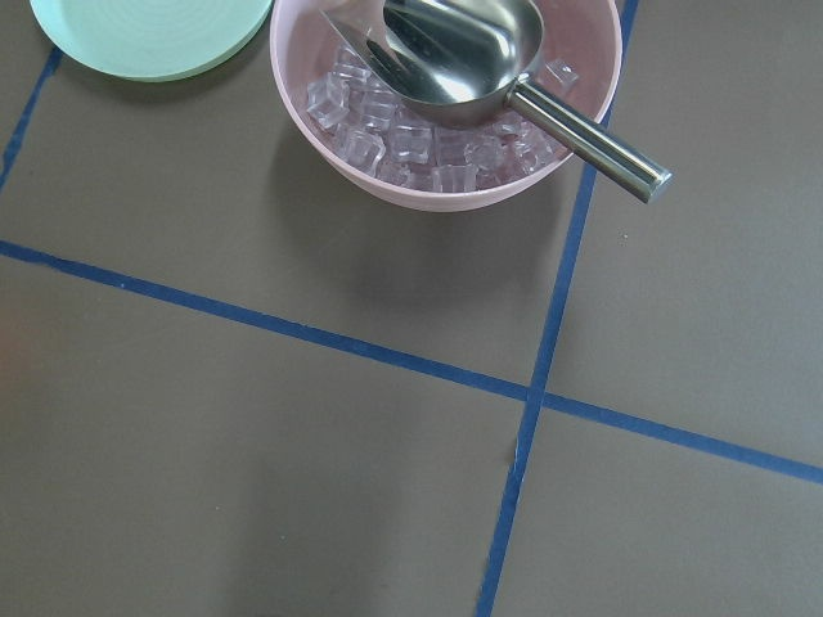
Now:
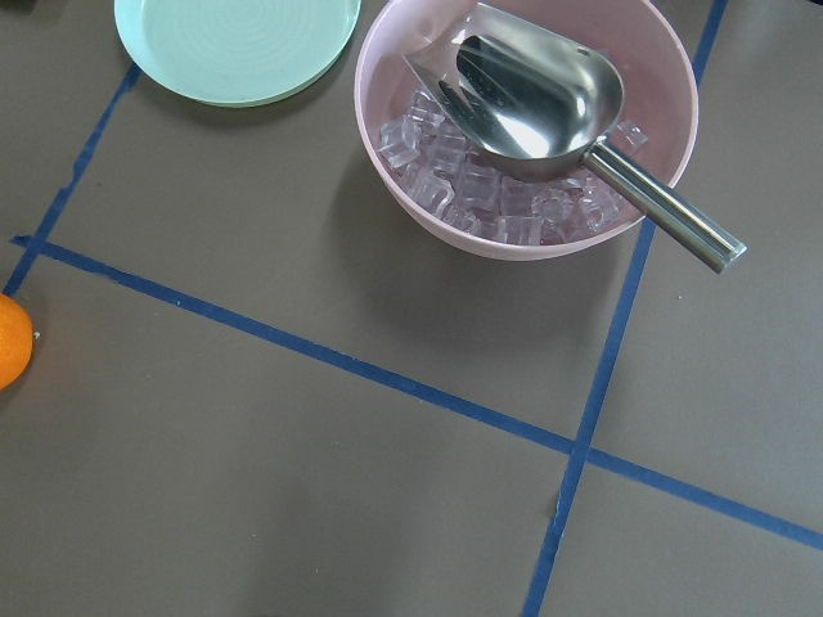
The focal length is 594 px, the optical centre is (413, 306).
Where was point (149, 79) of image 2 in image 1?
[72, 60]
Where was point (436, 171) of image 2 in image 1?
[368, 128]
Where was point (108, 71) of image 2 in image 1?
[30, 56]
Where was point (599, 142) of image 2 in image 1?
[521, 80]
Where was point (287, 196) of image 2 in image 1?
[223, 167]
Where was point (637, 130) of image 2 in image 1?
[567, 69]
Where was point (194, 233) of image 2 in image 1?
[132, 213]
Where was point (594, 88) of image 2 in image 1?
[516, 26]
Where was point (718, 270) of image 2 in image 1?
[645, 199]
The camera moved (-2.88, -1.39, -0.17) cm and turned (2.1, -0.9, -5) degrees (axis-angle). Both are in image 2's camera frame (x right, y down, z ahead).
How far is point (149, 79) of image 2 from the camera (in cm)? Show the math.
In image 1: (72, 60)
Lens distortion: small
Corrected for the turn = (72, 60) rotated by (-2.1, 0.9, 5) degrees = (110, 60)
Parallax in x = 110 − 149 = -39 px
Pixels from centre = 110 − 413 = -303 px
Depth = (focal length × move right − pixels from centre × move ahead) / parallax = (594 × (-2.88) − (-303) × (-0.17)) / (-39) = (-1710.72 − 51.51) / (-39) = -1762.23 / (-39) = 45.2 cm
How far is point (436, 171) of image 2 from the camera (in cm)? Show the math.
In image 1: (368, 128)
Lens distortion: small
Corrected for the turn = (368, 128) rotated by (-2.1, 0.9, 5) degrees = (392, 149)
Parallax in x = 392 − 436 = -44 px
Pixels from centre = 392 − 413 = -21 px
Depth = (focal length × move right − pixels from centre × move ahead) / parallax = (594 × (-2.88) − (-21) × (-0.17)) / (-44) = (-1710.72 − 3.57) / (-44) = -1714.29 / (-44) = 39.0 cm
